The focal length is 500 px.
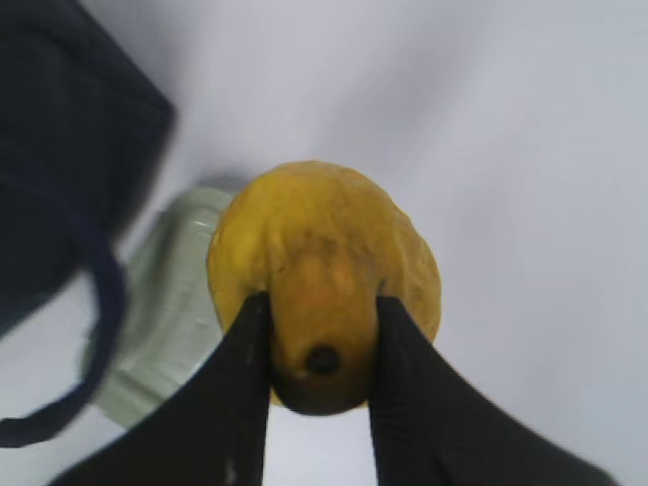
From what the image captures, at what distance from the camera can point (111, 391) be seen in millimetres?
350

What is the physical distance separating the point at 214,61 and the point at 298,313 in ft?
1.010

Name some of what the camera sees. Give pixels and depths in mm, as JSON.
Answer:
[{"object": "pear", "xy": [324, 263], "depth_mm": 113}]

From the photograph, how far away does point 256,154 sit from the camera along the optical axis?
0.364 metres

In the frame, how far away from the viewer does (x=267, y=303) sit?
4.47 inches

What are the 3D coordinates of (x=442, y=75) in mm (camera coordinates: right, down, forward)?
(86, -110, 368)

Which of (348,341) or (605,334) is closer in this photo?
(348,341)

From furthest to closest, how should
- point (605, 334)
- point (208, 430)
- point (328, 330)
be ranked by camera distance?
1. point (605, 334)
2. point (328, 330)
3. point (208, 430)

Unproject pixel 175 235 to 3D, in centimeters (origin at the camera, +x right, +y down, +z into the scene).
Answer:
(-10.6, 0.8, 35.1)

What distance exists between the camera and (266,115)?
366 mm

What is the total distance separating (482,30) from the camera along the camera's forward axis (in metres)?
0.372

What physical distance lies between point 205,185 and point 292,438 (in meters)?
0.190

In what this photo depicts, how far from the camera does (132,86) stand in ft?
1.123

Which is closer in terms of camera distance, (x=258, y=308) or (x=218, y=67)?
(x=258, y=308)

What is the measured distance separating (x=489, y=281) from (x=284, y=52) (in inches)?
8.85

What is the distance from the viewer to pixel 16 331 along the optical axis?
355 mm

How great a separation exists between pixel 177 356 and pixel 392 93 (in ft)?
0.805

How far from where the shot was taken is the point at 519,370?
0.352 meters
